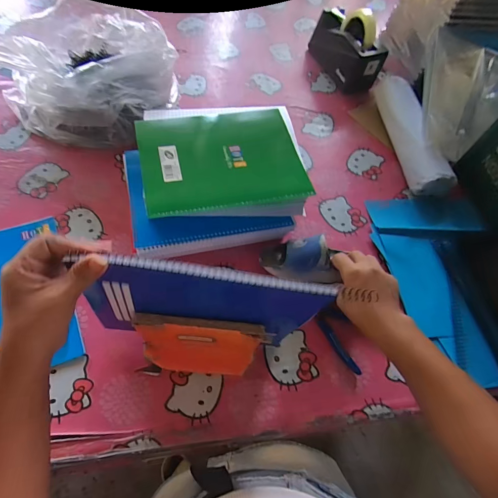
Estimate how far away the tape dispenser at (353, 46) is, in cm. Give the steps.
Edge pixels: (343, 10), (343, 93)
Physical span ≈ 19.8 cm
Span in the image = 93 - 10 = 83 px
Focal length ≈ 320 px
Depth = focal length * physical span / span in the image = 320 * 19.8 / 83 = 76.3 cm
